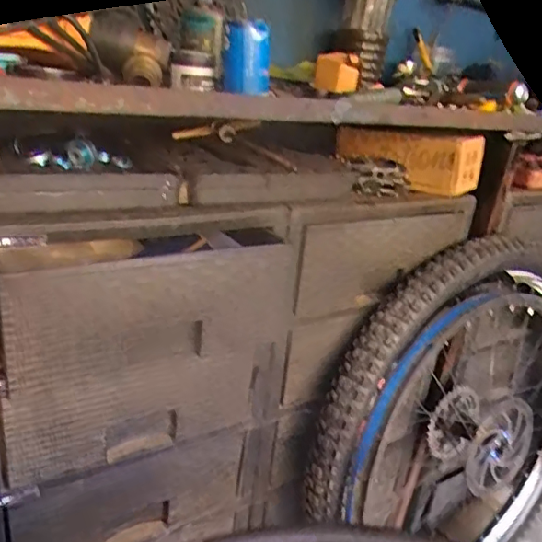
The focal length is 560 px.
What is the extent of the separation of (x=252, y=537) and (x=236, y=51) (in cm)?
50.5

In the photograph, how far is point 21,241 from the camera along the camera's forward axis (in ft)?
1.708

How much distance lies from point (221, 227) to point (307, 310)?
197 millimetres

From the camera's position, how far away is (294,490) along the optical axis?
36.23 inches

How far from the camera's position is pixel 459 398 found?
1018mm

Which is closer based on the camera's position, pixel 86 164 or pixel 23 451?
pixel 23 451

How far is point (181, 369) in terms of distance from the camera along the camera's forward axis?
2.169ft

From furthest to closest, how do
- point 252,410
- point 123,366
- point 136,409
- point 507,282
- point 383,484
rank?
1. point 383,484
2. point 507,282
3. point 252,410
4. point 136,409
5. point 123,366

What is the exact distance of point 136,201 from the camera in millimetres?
582

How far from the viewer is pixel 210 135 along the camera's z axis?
2.755ft

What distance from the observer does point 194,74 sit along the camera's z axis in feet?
2.097

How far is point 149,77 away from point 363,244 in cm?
34.8

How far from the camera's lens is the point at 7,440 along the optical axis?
589 millimetres

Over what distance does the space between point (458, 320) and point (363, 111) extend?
360mm

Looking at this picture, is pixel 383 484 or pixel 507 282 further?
pixel 383 484

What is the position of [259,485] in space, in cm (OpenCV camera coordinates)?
(-1.7, 32.5, 84.8)

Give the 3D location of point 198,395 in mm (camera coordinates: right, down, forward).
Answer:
(-92, 158, 710)

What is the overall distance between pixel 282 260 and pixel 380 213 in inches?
8.06

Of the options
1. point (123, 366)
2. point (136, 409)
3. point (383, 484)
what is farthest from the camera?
point (383, 484)

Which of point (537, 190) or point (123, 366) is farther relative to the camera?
point (537, 190)

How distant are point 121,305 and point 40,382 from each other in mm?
106

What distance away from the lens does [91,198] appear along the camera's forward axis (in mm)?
550

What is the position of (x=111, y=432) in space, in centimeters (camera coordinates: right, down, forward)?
(-19.2, 19.6, 67.6)
